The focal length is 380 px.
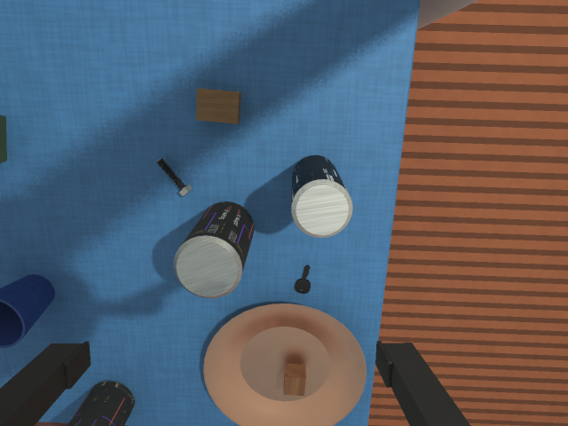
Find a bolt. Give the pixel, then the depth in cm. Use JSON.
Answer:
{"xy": [174, 177], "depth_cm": 44.8}

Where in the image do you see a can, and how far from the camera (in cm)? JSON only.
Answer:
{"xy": [215, 251], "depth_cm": 35.6}

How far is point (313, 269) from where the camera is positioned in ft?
1.617

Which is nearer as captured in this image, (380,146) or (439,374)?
(380,146)

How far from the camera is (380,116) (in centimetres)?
43.2

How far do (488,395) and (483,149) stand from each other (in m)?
0.903

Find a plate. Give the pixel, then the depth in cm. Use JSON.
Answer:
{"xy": [263, 358], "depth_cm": 53.2}

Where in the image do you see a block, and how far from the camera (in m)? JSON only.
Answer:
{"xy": [218, 106], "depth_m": 0.416}

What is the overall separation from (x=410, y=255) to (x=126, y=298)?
94.4 centimetres

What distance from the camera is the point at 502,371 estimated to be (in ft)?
4.449

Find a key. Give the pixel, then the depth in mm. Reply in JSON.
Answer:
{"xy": [303, 282], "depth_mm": 496}

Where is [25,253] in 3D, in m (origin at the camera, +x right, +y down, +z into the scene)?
(-0.335, 0.052, 0.497)

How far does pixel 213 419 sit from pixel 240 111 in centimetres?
45.0

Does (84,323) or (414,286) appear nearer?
(84,323)

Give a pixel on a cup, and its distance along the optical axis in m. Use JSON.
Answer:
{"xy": [26, 304], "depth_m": 0.451}

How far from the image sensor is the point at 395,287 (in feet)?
4.149

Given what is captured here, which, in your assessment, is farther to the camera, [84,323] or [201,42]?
[84,323]

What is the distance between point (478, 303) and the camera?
4.183 feet

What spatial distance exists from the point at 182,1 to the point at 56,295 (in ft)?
1.323

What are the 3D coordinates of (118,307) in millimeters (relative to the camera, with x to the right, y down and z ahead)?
(-224, 128, 518)

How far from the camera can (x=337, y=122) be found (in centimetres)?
43.5

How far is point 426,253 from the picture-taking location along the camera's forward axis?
1225 mm

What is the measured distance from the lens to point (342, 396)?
0.535 m
